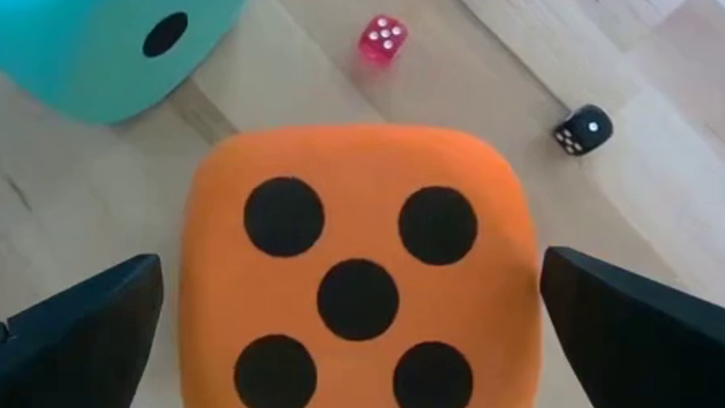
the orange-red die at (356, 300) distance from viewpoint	111 mm
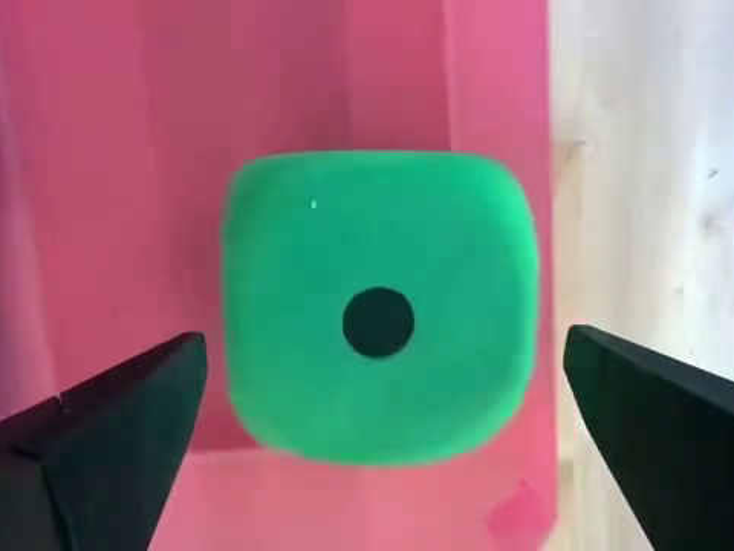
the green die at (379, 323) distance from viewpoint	118 mm
